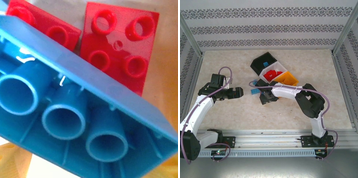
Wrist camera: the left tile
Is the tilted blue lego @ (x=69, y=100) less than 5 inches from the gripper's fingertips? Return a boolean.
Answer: True
